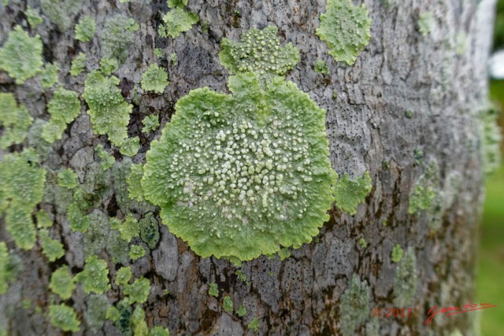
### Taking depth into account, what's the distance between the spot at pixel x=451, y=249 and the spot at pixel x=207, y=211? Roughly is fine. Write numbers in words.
one hundred twenty-nine millimetres

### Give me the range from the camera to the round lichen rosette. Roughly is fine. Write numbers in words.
two hundred two millimetres

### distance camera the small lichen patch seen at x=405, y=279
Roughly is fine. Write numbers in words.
two hundred thirty-six millimetres

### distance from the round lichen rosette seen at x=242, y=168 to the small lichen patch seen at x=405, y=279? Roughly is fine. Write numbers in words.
ninety-seven millimetres

